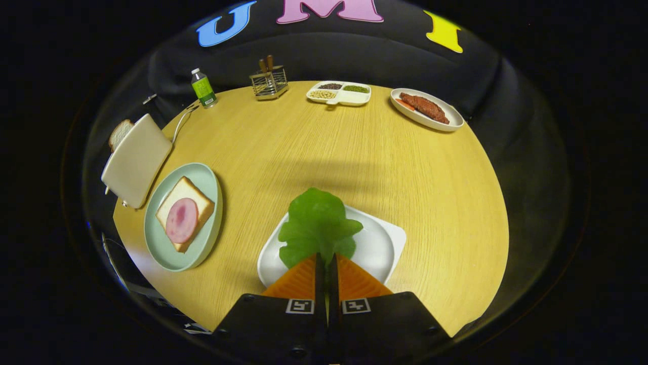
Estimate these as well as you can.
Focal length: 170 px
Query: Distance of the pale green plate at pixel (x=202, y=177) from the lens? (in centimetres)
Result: about 22.4 centimetres
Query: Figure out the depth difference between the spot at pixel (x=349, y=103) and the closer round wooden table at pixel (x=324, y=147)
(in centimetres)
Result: about 6.0 centimetres
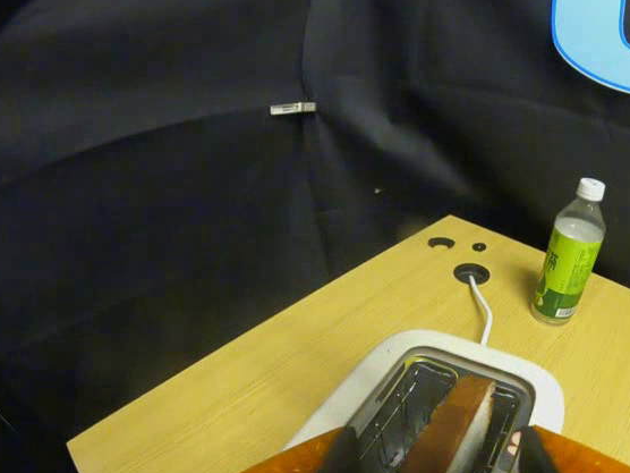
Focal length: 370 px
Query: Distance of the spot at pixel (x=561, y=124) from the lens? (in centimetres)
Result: about 47.5 centimetres
